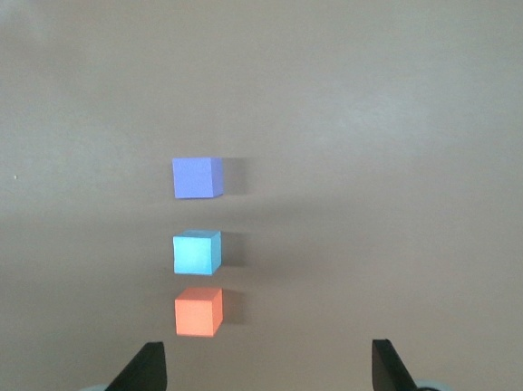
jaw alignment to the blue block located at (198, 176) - left by 126 mm, then up by 81 mm
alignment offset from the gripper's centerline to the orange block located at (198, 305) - left by 138 mm, then down by 126 mm
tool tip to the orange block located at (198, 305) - 433 mm
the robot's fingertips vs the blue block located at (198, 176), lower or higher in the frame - lower
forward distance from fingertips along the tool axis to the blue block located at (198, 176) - 371 mm
